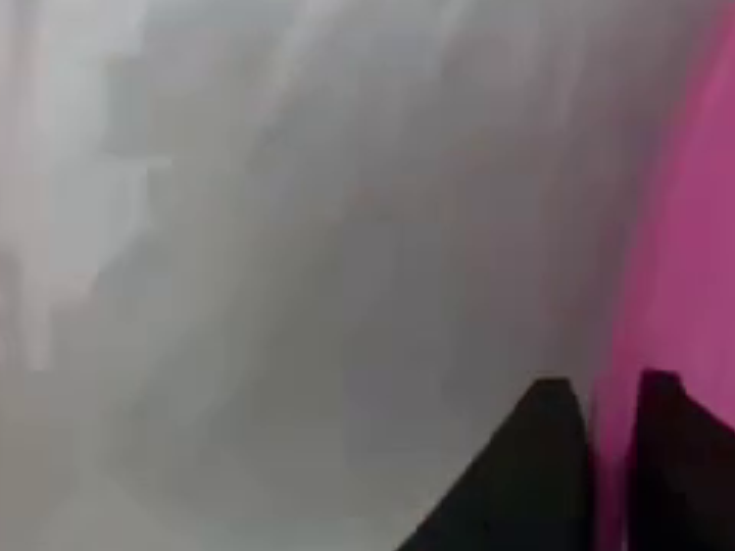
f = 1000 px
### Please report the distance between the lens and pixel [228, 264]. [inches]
4.5 inches

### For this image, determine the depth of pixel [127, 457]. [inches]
4.6 inches

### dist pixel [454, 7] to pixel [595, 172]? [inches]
1.0 inches

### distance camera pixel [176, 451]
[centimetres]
11.7 centimetres

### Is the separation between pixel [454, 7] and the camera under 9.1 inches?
yes

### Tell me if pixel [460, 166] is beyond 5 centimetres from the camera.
yes

